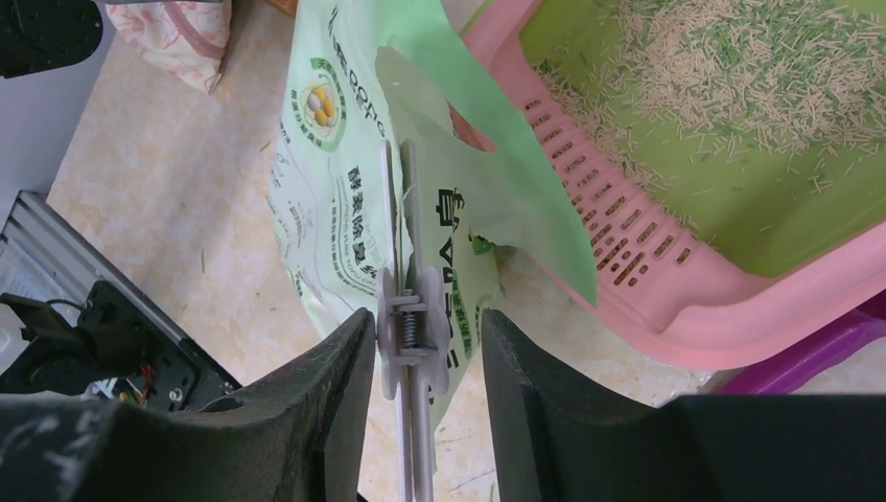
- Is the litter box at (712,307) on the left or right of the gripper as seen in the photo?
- right
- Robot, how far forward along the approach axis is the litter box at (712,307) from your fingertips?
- 54 mm
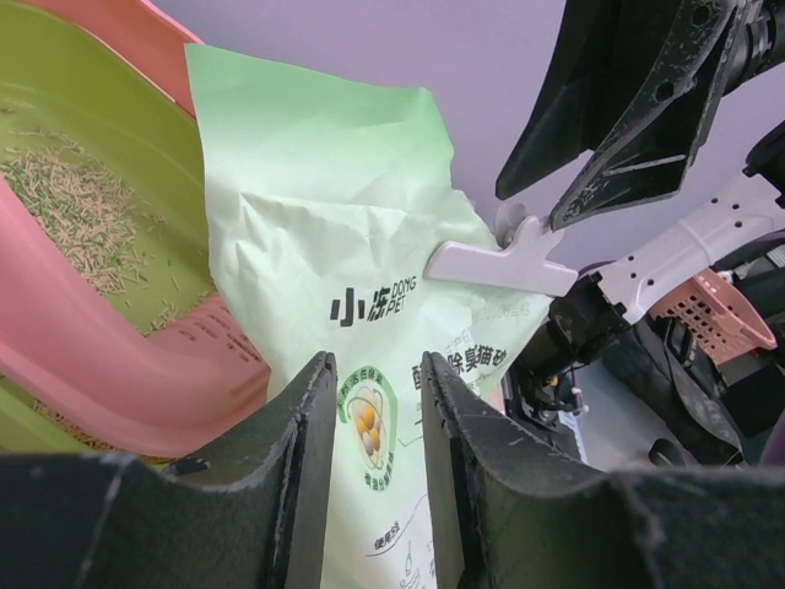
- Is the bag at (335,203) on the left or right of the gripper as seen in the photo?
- left
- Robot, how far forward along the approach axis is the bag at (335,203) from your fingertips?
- 56 mm
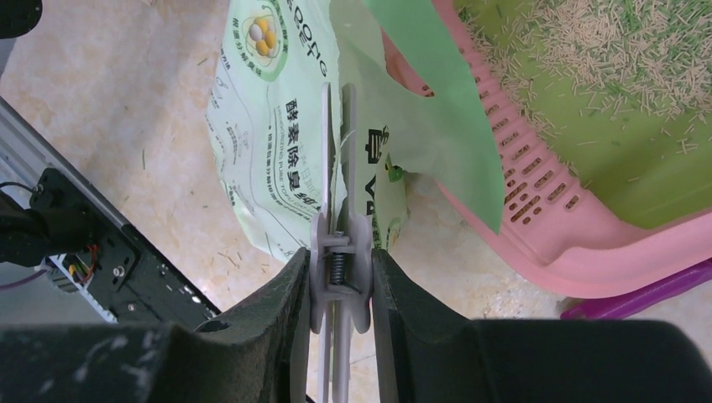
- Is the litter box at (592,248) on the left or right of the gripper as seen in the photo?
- right
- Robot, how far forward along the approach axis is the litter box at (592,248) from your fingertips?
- 47 mm
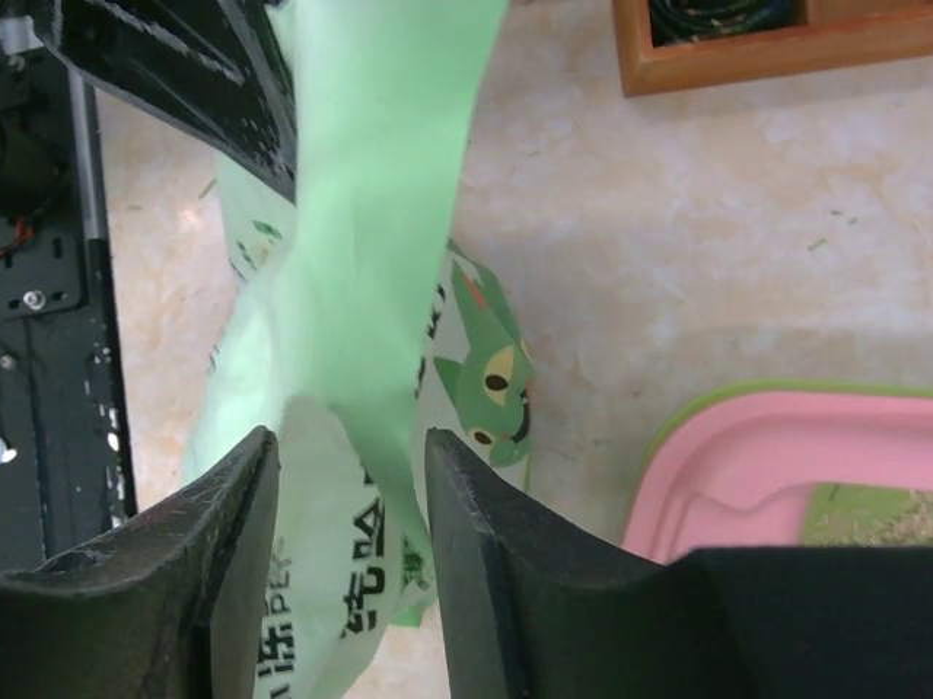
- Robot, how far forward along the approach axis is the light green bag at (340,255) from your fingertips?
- 27 mm
